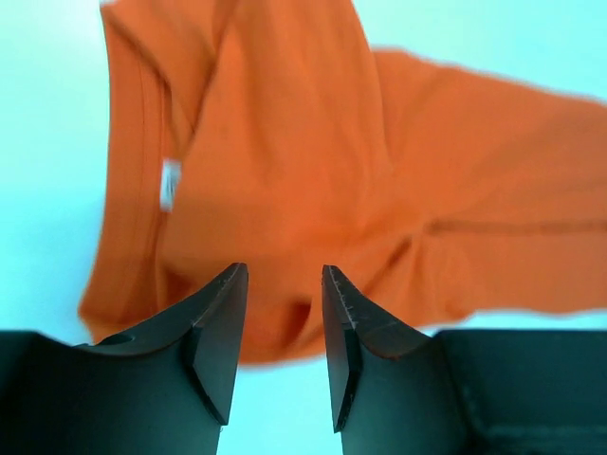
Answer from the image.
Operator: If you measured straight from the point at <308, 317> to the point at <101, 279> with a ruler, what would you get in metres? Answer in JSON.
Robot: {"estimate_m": 0.140}
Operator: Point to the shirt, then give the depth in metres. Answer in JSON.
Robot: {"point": [313, 161], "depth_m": 0.241}
